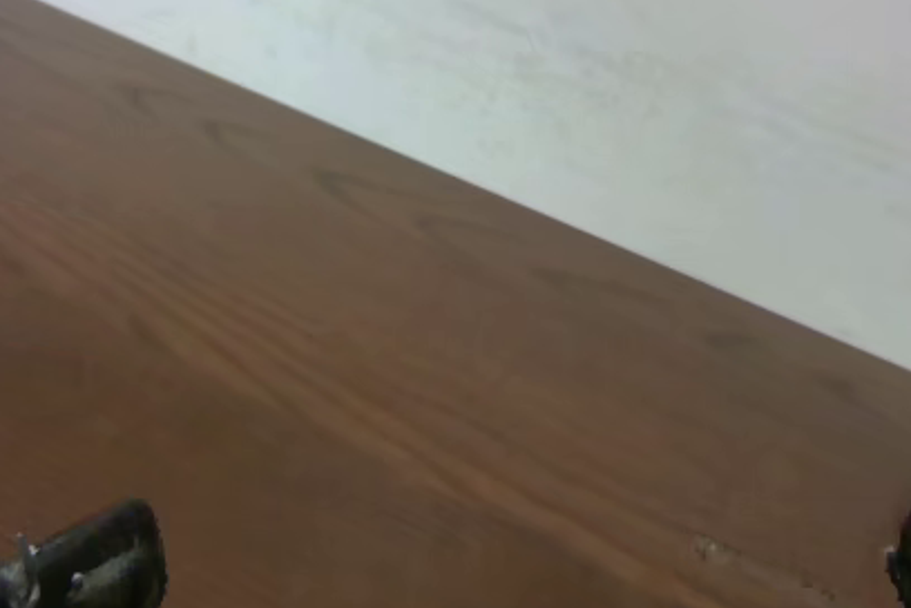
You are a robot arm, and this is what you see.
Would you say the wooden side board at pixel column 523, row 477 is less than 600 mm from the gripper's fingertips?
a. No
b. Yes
b.
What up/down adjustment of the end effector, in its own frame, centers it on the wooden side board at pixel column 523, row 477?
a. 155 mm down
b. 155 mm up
a.
